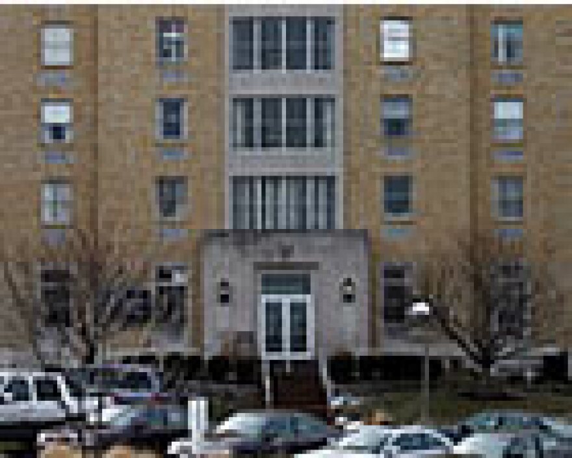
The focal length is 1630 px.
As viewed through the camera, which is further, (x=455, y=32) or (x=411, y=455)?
(x=455, y=32)

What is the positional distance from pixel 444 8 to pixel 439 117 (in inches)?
154

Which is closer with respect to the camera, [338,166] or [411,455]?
[411,455]

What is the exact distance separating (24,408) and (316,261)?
1927 centimetres

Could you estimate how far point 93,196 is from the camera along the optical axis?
194 feet

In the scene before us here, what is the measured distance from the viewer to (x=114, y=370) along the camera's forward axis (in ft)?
148

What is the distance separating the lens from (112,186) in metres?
57.3

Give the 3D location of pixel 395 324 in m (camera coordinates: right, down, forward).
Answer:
(3.85, 3.37, 57.25)

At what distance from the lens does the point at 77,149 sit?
2335 inches

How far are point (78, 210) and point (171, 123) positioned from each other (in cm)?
472

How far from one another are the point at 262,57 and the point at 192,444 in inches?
1009

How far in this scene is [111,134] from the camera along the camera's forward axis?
189 ft

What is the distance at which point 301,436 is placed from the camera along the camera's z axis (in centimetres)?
3650

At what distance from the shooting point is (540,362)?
56719mm

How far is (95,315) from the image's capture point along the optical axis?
52906 mm

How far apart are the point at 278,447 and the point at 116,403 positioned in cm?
840

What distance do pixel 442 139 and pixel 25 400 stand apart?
903 inches

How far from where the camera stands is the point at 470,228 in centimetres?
5841

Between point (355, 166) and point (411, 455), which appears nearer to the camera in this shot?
point (411, 455)

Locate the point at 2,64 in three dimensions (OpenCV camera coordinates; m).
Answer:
(-10.23, -5.96, 58.94)

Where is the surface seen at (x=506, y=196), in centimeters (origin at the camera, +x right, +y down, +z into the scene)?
(802, -117, 5925)
